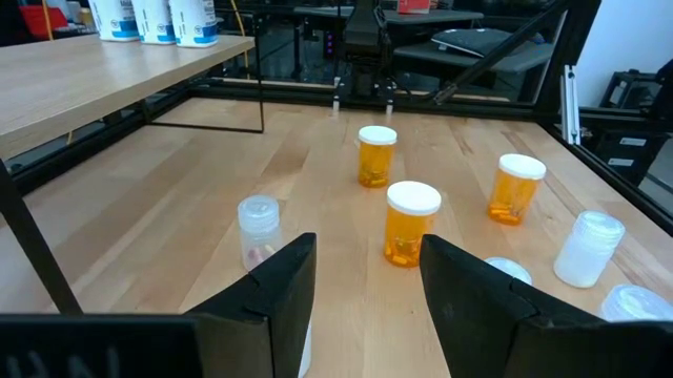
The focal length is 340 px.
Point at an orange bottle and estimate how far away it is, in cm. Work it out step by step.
Pixel: (522, 169)
Edges: (508, 224), (525, 156)
Apparent span = √((525 - 508)² + (224 - 156)²) = 70 px
Real span ≈ 7.6 cm
Depth = focal length · real span / apparent span = 340 · 7.6 / 70 = 36.9 cm
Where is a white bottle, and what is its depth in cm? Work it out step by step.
Pixel: (190, 29)
Edges: (172, 23), (216, 23)
Apparent span = 216 - 172 = 44 px
Real span ≈ 4.8 cm
Depth = focal length · real span / apparent span = 340 · 4.8 / 44 = 37.1 cm
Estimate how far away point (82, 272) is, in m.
0.283
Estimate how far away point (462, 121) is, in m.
0.678
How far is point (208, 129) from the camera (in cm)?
57.1
